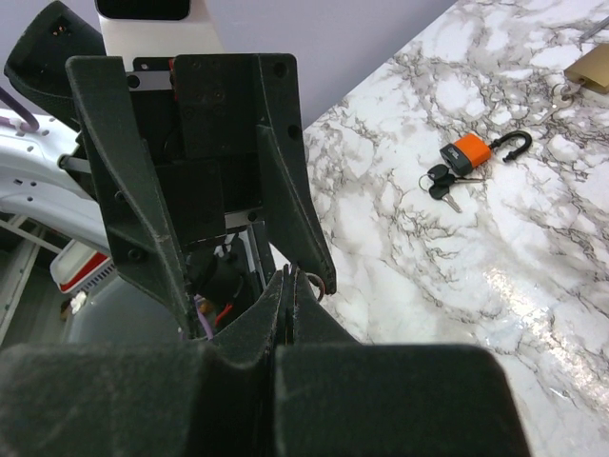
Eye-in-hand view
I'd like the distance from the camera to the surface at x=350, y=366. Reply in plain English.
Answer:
Maybe 0.033 metres.
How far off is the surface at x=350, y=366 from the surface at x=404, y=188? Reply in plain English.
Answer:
Around 0.475 metres, point to point.
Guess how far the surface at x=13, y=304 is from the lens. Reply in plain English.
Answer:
Close to 2.091 metres.
